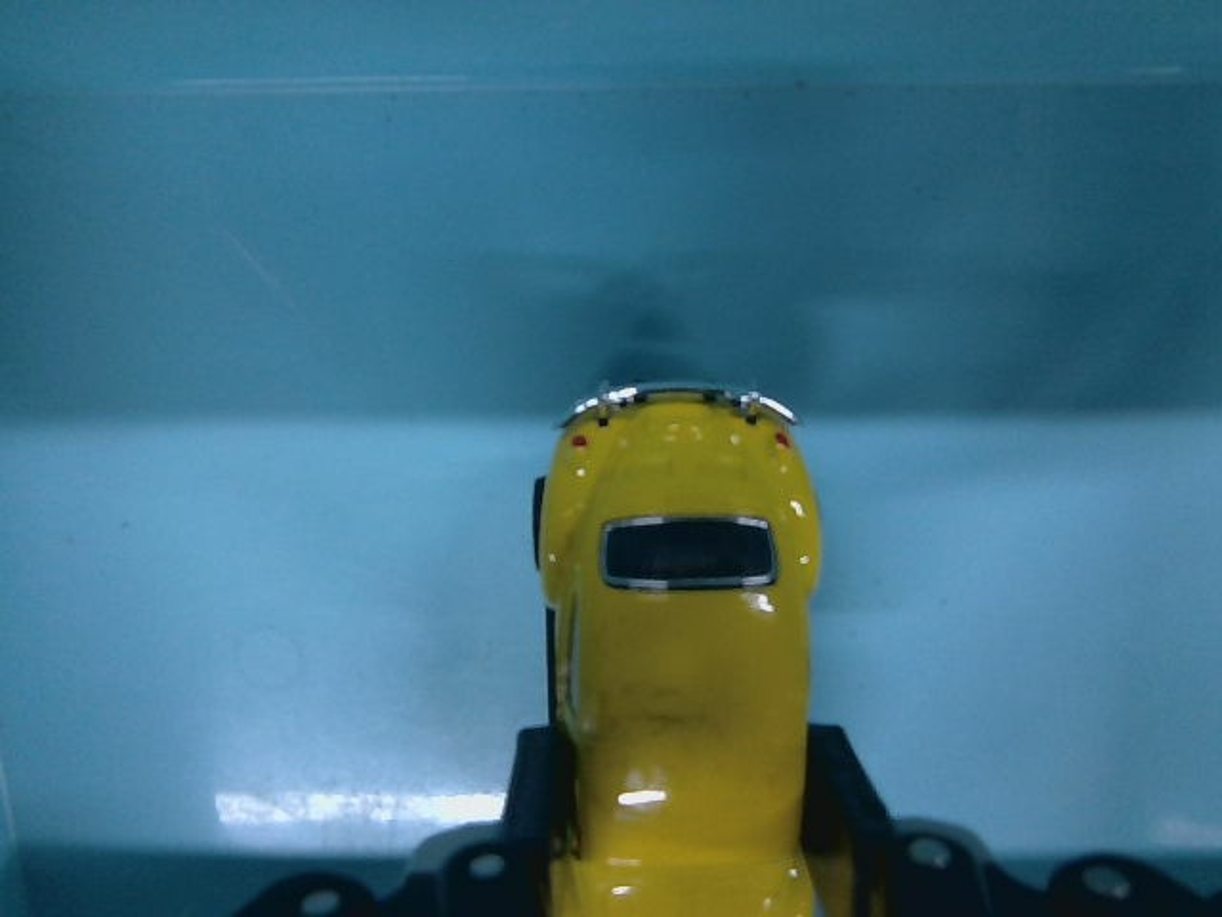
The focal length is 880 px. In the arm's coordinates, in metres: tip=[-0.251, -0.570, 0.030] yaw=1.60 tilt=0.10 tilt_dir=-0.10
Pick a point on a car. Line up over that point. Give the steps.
Car: pixel (676, 505)
Where the gripper would land: (682, 784)
Gap right in the picture ≈ -0.001 m
Gap up in the picture ≈ 0.056 m
Picture right, in the arm's axes = (cos(yaw), sin(yaw)) = (cos(1.60), sin(1.60)) = (-0.029, 1.000)
Picture up, in the arm's axes = (-sin(yaw), cos(yaw)) = (-1.000, -0.029)
Move = gap right × picture right + gap up × picture up = -0.001 × (-0.029, 1.000) + 0.056 × (-1.000, -0.029) = (-0.056, -0.003) m
Target = tip + move = (-0.251, -0.570) + (-0.056, -0.003) = (-0.307, -0.573) m
Length of the move = √((-0.056)² + (-0.003)²) = 0.056 m
Lined up to begin with (within 0.02 m)? 0.056 ≥ 0.02, so no
